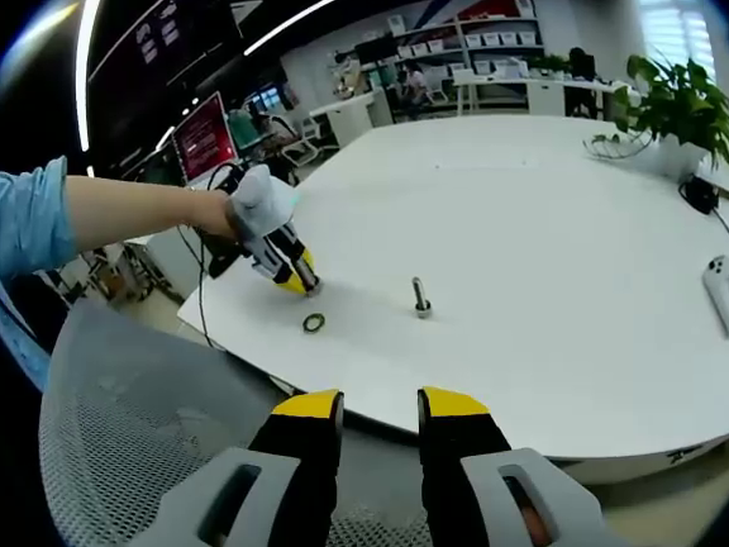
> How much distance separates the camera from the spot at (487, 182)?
about 51.2 cm
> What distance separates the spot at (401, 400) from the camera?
about 25.7 cm
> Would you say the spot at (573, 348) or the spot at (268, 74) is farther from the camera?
the spot at (268, 74)
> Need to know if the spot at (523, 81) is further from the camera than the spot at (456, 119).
yes
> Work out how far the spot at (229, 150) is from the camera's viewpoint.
about 68.4 cm
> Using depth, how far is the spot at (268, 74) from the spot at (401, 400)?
about 630.8 cm
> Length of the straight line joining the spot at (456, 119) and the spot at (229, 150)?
about 90.9 cm
